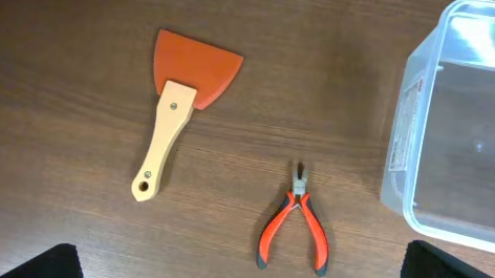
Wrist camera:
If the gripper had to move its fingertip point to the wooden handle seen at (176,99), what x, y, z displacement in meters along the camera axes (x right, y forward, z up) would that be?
(-0.070, 0.263, 0.077)
